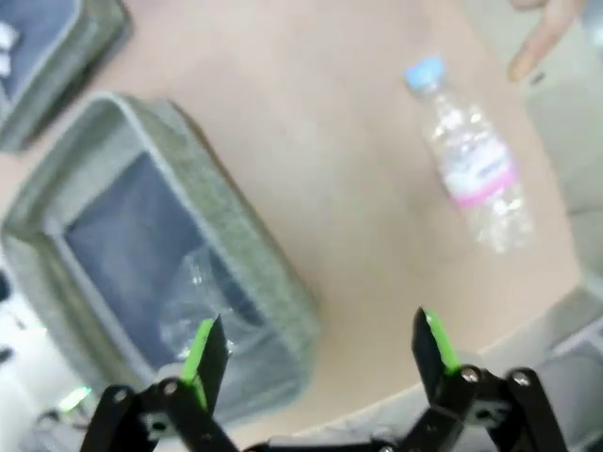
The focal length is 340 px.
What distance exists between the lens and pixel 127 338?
0.338m

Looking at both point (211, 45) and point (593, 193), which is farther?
point (593, 193)

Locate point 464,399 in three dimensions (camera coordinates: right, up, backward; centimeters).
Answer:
(4.5, -4.6, -8.1)

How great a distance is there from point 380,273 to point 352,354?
0.088 metres

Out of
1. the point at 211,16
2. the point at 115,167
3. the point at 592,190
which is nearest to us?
the point at 211,16

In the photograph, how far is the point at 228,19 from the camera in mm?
269

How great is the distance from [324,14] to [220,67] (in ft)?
0.344

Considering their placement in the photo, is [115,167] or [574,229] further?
[574,229]

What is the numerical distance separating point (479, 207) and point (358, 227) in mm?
114

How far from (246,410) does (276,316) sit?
0.342ft

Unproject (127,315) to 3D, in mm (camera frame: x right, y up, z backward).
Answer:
(-185, -87, -332)

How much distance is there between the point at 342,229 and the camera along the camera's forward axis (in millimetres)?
300

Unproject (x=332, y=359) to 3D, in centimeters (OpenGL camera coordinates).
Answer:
(3.1, -12.4, -32.8)

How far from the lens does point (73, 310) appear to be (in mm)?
307

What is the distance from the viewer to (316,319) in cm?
29.9

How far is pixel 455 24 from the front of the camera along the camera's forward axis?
250 mm

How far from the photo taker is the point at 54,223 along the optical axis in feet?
1.018

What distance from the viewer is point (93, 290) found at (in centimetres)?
32.9

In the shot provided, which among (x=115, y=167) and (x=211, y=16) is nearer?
(x=211, y=16)

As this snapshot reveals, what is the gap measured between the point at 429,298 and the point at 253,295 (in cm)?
17.2

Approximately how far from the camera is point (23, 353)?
418 mm

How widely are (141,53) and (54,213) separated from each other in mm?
191

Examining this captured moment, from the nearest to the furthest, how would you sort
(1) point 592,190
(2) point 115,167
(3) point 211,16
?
(3) point 211,16, (2) point 115,167, (1) point 592,190
